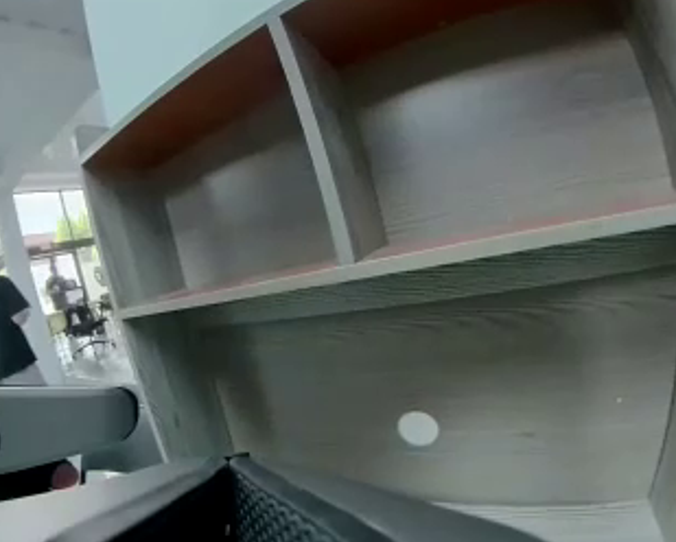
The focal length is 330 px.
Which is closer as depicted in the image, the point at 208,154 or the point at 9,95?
the point at 208,154

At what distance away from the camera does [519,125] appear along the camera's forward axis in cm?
29.7

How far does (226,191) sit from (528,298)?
0.364 meters

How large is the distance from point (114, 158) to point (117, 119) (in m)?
0.145

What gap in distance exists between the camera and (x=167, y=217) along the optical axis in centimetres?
44.6

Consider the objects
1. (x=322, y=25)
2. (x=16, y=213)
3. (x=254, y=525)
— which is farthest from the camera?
(x=16, y=213)

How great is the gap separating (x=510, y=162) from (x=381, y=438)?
340mm

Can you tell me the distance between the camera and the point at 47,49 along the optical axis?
131.3cm

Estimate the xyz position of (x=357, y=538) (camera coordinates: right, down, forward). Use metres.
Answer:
(0.008, 0.057, 0.060)

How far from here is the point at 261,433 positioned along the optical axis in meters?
0.466

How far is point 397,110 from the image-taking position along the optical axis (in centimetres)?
32.8

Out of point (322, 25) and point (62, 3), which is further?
point (62, 3)

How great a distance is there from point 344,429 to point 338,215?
0.309 meters

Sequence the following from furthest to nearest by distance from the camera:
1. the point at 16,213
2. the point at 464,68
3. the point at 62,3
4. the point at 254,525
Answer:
the point at 16,213 → the point at 62,3 → the point at 464,68 → the point at 254,525

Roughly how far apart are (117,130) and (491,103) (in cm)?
39.0

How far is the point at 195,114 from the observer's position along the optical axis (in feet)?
1.113

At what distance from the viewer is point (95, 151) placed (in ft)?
1.040

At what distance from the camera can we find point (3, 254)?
233.0cm

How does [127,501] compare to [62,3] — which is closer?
[127,501]

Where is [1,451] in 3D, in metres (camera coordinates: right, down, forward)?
(-0.110, 0.063, 0.064)

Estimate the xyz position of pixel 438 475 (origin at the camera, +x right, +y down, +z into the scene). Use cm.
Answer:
(14.0, 25.1, 38.7)

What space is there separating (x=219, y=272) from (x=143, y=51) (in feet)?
1.213

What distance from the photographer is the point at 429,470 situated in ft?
1.281
